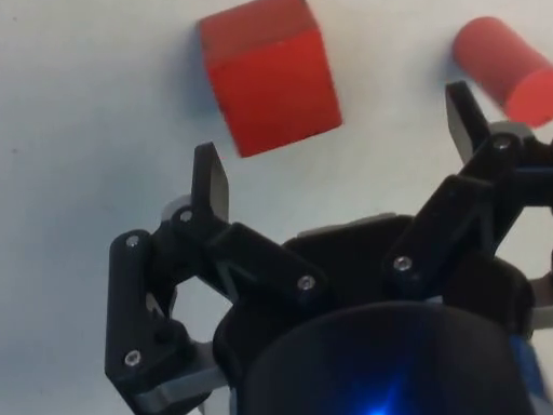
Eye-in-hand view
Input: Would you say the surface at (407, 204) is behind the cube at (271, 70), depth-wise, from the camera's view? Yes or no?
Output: Yes
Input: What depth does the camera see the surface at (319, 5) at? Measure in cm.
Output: Roughly 30.6 cm.
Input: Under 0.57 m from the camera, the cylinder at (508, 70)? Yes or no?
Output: Yes
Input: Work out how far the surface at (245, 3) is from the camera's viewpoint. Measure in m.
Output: Somewhere near 0.299 m.
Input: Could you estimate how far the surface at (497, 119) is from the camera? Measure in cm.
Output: Estimated at 35.5 cm.
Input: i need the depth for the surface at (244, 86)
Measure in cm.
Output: Somewhere near 27.1 cm.
